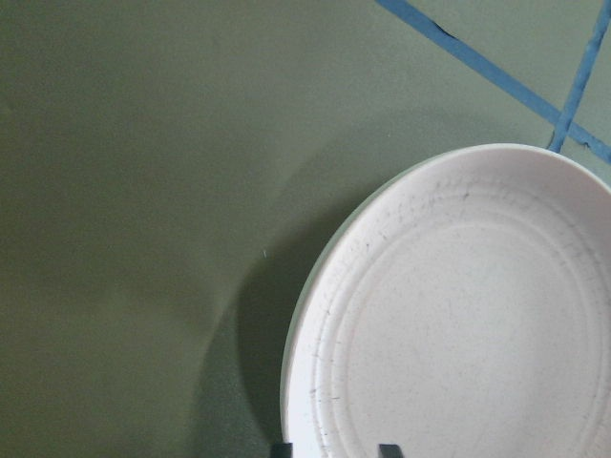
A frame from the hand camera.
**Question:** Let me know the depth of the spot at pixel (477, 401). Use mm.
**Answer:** ~238 millimeters

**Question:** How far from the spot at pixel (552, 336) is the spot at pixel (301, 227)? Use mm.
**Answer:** ~159 millimeters

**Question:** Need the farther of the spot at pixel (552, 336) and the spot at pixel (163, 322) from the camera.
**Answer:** The spot at pixel (552, 336)

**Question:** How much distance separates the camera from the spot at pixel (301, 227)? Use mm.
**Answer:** ~216 millimeters

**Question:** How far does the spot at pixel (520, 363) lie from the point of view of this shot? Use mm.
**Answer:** ~246 millimeters

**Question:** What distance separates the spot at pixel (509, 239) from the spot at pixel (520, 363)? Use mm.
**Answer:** ~69 millimeters

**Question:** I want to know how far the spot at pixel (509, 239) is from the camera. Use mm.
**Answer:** ~240 millimeters

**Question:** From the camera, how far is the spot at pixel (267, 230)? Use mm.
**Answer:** ~211 millimeters

